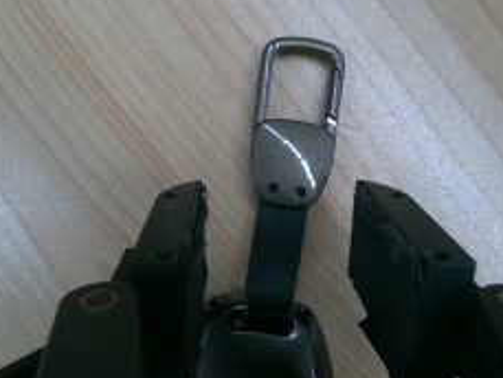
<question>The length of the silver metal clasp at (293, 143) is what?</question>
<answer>~43 millimetres</answer>
